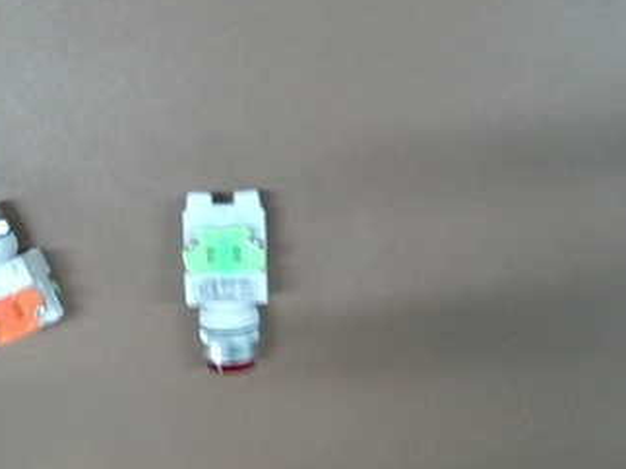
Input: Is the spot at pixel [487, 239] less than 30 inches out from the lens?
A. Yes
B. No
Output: A.
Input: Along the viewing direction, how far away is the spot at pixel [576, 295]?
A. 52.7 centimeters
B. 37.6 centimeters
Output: B.
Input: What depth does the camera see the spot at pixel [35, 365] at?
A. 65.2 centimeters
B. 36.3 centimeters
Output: B.
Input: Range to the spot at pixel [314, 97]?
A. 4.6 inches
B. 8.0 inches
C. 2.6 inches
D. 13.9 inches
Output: D.
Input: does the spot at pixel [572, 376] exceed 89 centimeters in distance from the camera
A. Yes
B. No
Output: B.
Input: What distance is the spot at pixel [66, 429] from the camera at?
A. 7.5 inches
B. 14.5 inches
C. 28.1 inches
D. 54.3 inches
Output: B.
